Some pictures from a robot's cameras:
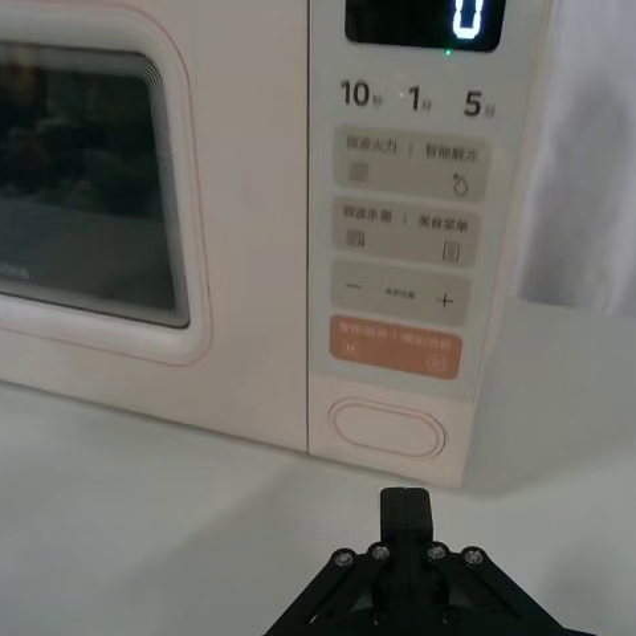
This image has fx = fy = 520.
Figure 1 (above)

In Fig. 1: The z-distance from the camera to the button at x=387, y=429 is 25.1 centimetres.
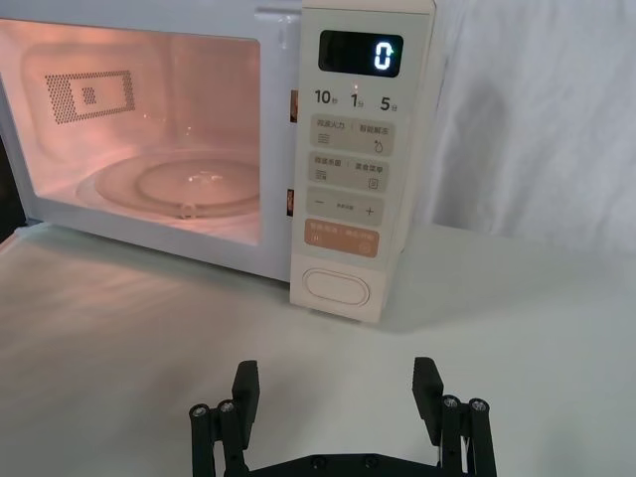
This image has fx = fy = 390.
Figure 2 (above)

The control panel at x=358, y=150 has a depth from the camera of 26.8 centimetres.
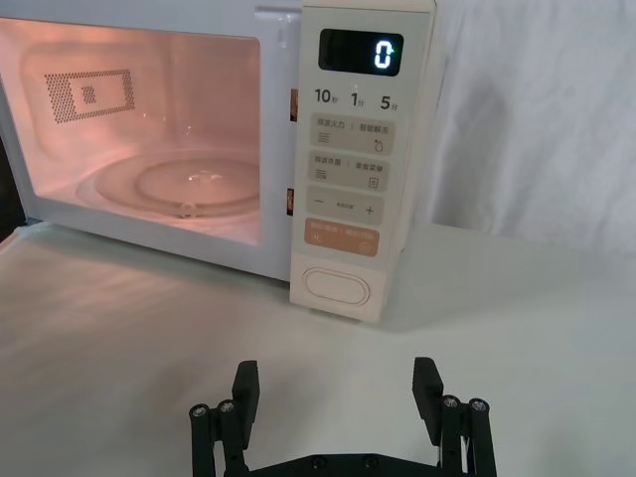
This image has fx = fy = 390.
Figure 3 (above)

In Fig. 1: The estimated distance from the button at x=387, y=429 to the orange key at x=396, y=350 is 4.5 centimetres.
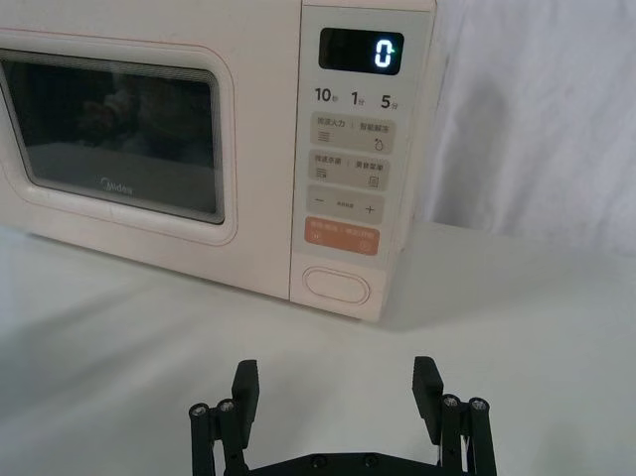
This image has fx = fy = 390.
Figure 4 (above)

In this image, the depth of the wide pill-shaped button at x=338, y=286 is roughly 32.2 centimetres.
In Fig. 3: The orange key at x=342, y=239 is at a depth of 30.2 centimetres.
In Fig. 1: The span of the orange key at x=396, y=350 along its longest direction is 5.8 centimetres.
